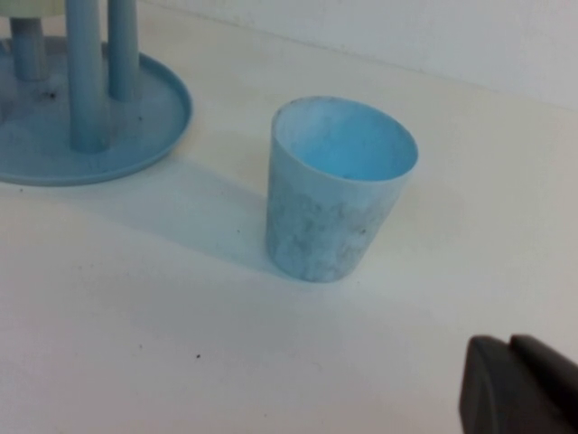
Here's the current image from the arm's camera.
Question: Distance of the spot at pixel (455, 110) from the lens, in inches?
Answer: Around 20.9in.

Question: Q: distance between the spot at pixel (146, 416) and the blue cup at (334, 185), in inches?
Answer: Around 5.4in.

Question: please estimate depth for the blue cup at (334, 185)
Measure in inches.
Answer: Around 10.4in.

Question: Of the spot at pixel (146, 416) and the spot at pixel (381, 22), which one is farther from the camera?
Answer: The spot at pixel (381, 22).

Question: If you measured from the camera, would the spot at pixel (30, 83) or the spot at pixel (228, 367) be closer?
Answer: The spot at pixel (228, 367).

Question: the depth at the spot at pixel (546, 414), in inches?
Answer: Around 3.3in.

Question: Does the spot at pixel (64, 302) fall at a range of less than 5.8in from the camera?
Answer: No.

